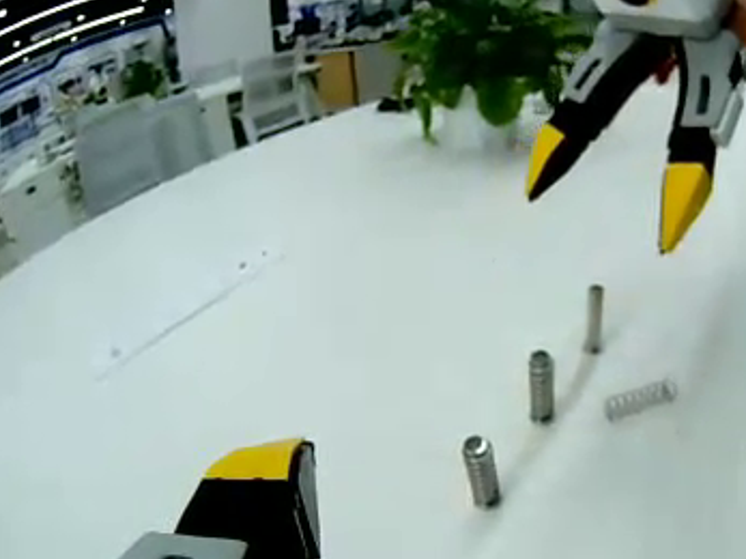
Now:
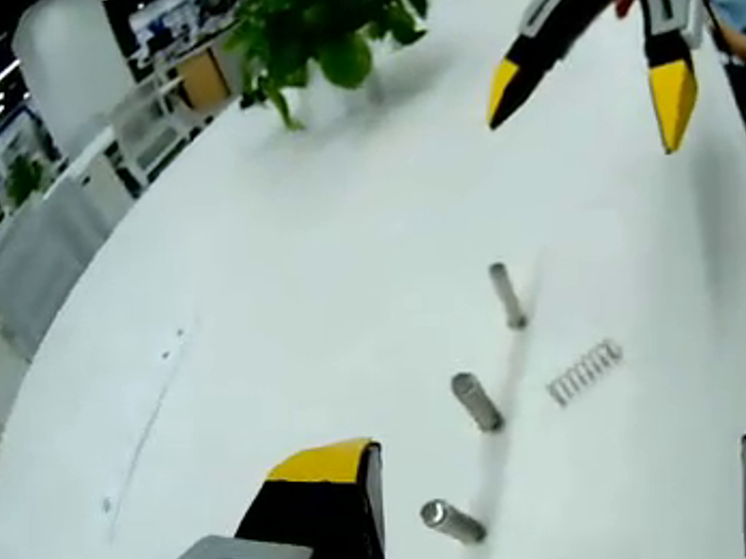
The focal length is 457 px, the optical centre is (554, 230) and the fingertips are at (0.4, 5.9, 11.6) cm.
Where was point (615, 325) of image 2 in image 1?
[677, 373]
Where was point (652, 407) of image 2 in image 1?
[696, 445]
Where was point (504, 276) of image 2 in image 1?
[599, 298]
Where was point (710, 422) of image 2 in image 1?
out of view
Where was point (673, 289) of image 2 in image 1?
[735, 362]
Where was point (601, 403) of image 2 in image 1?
[649, 430]
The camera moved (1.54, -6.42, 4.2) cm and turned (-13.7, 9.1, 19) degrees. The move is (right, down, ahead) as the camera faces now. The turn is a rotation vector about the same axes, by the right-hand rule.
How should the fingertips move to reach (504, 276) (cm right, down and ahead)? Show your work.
Match in image 1: (599, 298)
Lens distortion: small
Without the rotation = (599, 298) rotated by (13.7, -9.1, -19) degrees = (529, 184)
Disparity in y = 184 − 276 = -92 px
Pixels from centre = 184 − 230 = -46 px
Depth = (focal length × move down − pixels from centre × move ahead) / disparity = (457 × (-6.42) − (-46) × 4.2) / (-92) = (-2933.94 − (-193.2)) / (-92) = -2740.74 / (-92) = 29.8 cm
Right of the camera = (x − centre x) × depth / focal length = (504 − 554) × 29.8 / 457 = -3.3 cm
Down from the camera = (y − centre y) × depth / focal length = (276 − 230) × 29.8 / 457 = 3.0 cm
From the fingertips = (right, down, depth) − fingertips = (-3.3, 3.0, 29.8) − (0.4, 5.9, 11.6) = (-3.7, -2.9, 18.2) cm
Is that point where the fingertips would close? no
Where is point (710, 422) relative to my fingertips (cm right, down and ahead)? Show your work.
Match in image 1: out of view, so can't triangulate
Depth by eye ≈ 24.7 cm
Right of the camera ≈ 9.4 cm
Down from the camera ≈ 11.6 cm
From the fingertips = (right, down, depth) − fingertips = (9.4, 11.6, 24.7) − (0.4, 5.9, 11.6) = (9.0, 5.7, 13.1) cm
Is that point where the fingertips would close? no
